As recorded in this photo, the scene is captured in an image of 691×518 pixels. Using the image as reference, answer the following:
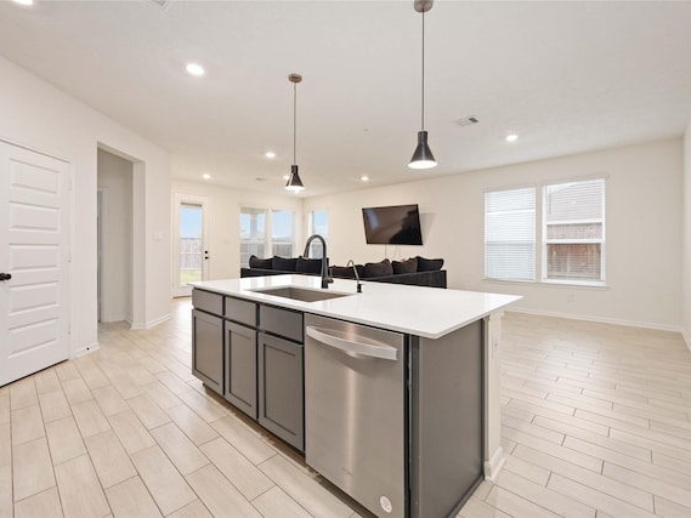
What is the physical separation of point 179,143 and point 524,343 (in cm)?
542

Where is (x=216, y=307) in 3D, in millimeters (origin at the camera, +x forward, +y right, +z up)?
(2482, -955, -362)

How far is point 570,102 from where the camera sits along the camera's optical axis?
3.36 meters

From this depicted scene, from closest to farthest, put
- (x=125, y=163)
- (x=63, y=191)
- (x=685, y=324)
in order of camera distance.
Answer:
(x=63, y=191) → (x=685, y=324) → (x=125, y=163)

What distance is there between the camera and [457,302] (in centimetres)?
185

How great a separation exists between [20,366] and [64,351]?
18.1 inches

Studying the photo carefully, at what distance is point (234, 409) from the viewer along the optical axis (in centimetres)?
246

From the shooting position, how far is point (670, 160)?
4.41 metres

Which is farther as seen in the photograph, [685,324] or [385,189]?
[385,189]

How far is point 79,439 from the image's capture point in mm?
2085

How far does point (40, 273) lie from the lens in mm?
3162

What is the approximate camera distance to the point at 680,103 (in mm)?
3350

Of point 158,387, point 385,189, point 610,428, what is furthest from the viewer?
point 385,189

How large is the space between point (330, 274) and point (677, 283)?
4.74m

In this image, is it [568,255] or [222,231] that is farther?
[222,231]

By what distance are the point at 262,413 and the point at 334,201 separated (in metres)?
7.54

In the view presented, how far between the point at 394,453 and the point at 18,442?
7.61 feet

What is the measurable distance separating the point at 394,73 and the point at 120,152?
359 cm

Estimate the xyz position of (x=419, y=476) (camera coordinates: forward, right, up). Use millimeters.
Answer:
(1294, 293, -856)

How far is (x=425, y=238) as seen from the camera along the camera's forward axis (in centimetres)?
716

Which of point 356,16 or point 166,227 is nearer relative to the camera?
point 356,16

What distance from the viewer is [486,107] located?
3.49 metres

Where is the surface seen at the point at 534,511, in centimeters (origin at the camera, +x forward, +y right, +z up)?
(150, 88, -117)
